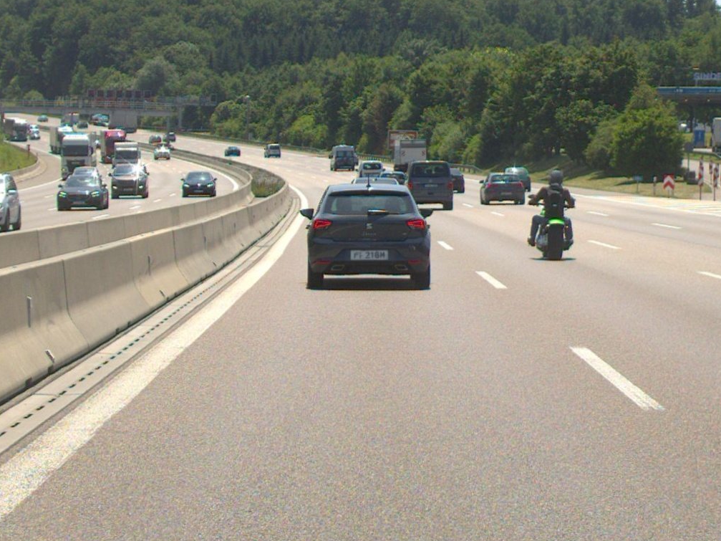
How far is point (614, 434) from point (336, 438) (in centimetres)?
179

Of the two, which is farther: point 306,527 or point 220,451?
point 220,451

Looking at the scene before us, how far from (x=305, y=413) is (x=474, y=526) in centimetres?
559

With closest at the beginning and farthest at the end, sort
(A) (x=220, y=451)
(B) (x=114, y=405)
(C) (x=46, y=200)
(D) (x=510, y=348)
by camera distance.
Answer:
(A) (x=220, y=451) → (B) (x=114, y=405) → (D) (x=510, y=348) → (C) (x=46, y=200)

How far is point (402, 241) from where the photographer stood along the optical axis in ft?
105

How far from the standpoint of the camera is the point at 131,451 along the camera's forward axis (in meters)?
14.4

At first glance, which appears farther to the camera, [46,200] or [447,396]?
[46,200]

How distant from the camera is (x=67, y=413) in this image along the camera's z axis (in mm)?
16848

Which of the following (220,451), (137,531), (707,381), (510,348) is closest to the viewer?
(137,531)

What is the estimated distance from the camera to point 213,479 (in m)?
13.0

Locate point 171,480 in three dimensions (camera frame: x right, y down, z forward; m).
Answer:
(-1.00, 1.10, 13.03)

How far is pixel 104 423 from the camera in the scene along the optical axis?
52.8 feet

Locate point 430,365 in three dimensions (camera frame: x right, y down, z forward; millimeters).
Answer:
(607, 808, 21159)

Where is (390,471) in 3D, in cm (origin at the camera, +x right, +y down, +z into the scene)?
(17, 109, 1347)

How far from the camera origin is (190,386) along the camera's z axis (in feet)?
62.0

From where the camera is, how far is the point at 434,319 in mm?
28472

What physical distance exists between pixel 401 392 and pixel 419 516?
692cm

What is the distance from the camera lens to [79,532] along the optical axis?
11055 millimetres

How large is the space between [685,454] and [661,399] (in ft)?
11.4

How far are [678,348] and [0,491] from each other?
11.9 metres

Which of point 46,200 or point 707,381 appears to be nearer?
point 707,381

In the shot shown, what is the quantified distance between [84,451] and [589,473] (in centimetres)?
300

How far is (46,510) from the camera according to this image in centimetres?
1186
